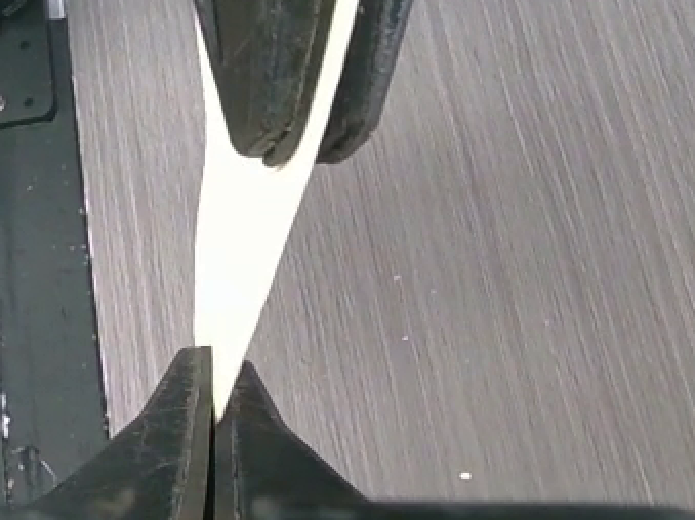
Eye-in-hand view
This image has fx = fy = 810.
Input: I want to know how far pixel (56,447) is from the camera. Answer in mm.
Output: It's roughly 432 mm from the lens.
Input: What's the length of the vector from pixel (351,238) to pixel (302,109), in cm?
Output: The distance is about 36.9 cm.
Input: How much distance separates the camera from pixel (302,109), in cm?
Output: 10.1 cm or so.
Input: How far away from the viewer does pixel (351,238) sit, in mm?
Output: Around 470 mm.
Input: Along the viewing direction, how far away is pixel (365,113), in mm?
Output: Its depth is about 106 mm.
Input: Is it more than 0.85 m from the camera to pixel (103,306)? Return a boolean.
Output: False
